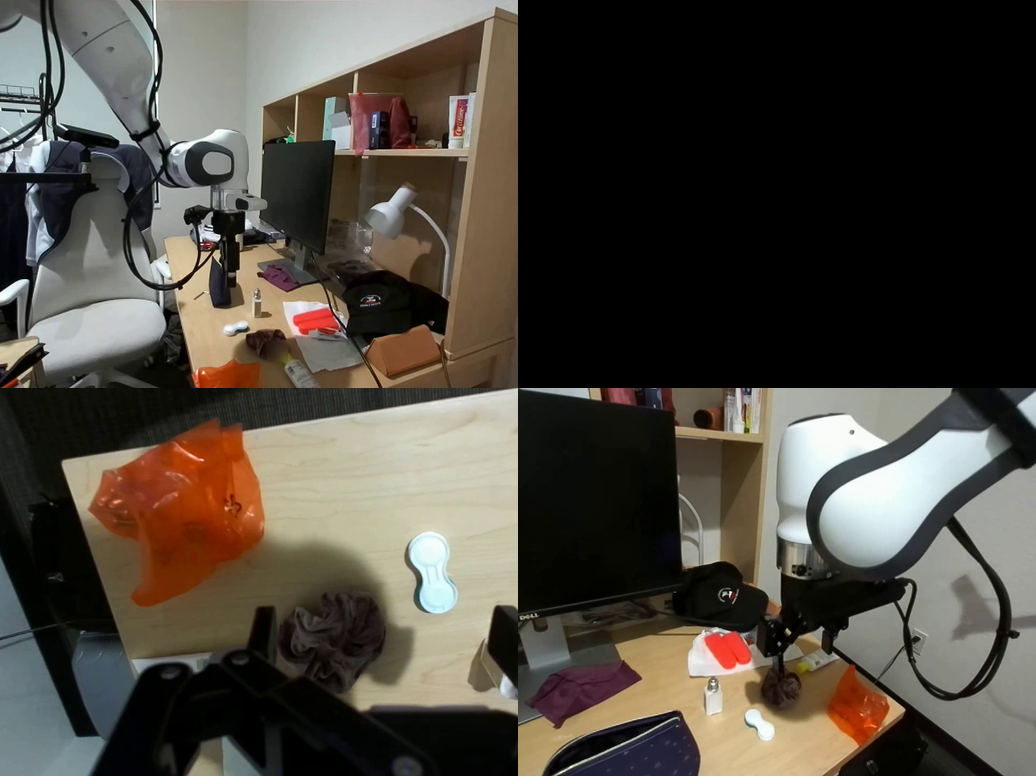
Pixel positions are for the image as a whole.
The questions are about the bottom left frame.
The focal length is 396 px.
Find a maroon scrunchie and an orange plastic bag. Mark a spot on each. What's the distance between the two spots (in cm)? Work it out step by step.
Maroon scrunchie: at (336, 638), depth ≈ 31.1 cm
Orange plastic bag: at (190, 512), depth ≈ 29.4 cm
Difference in the image plane ≈ 14.6 cm
Depth difference = 31.1 - 29.4 = 1.7 cm
Straight-line distance = √(difference in the image plane² + depth difference²) = √(14.6² + 1.7²) = 14.7 cm
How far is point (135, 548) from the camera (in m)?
0.337
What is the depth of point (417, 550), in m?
0.313
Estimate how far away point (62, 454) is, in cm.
107.0
